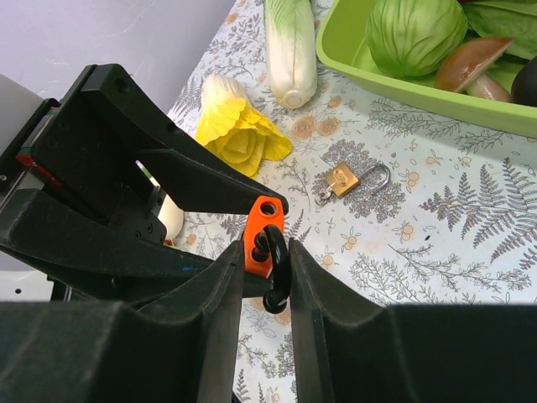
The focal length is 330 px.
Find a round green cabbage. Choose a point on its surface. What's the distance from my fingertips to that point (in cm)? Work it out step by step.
Where the fingertips would meet: pixel (265, 247), depth ≈ 14.9 cm
Round green cabbage: pixel (411, 34), depth ≈ 31.9 cm
Ahead = object depth - fingertip depth = 31.9 - 14.9 = 17.0 cm
Right of the fingertips ≈ 14.1 cm
Down from the fingertips ≈ -18.6 cm
Distance = sqrt(ahead^2 + right^2 + down^2) = sqrt(17.0^2 + 14.1^2 + (-18.6)^2) = 28.9 cm
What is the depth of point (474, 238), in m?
0.303
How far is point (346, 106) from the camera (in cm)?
44.3
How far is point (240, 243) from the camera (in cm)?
14.0
